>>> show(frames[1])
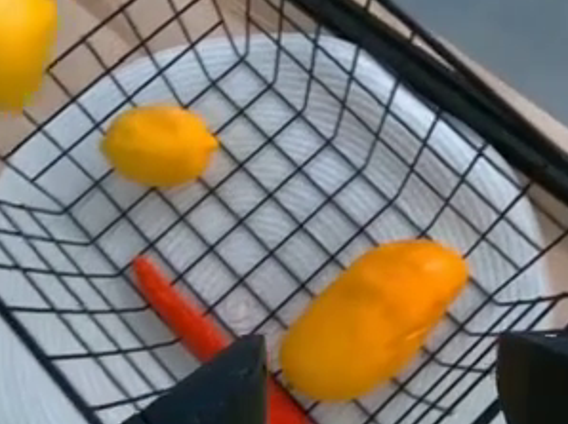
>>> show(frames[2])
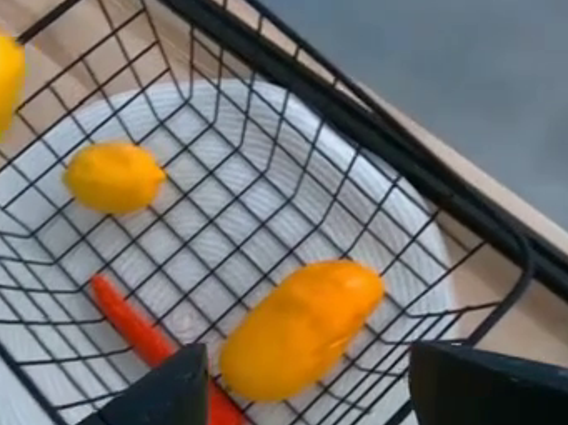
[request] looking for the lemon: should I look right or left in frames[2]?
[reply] left
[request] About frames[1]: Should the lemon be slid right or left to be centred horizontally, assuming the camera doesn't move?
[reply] right
